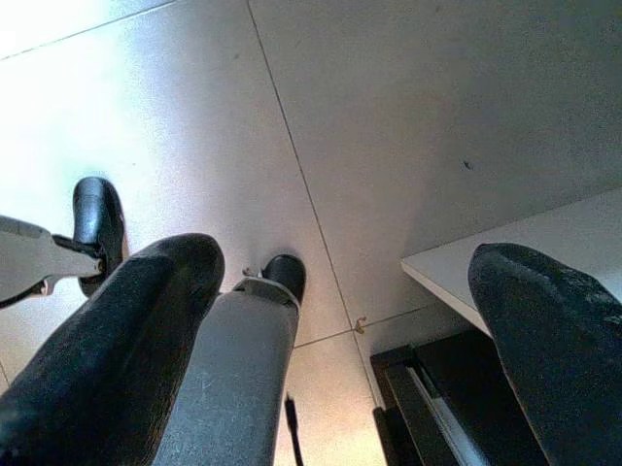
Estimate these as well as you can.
Depth to the point at (95, 343), please. No need to be exact. Tell me briefly.
0.06 m.
Is the point at (350, 384) out past 0.54 m from the camera?
yep
which is deeper the point at (422, 353) or the point at (17, 255)
Answer in a sentence.
The point at (422, 353) is further away.
From where this photo was taken, how far away is the point at (384, 125)? No need to be exact. Tell me briefly.
Estimated at 0.65 m.
How far is the point at (66, 55) from me, looking through this camera? No need to be exact. Tell me briefly.
Somewhere near 0.62 m.
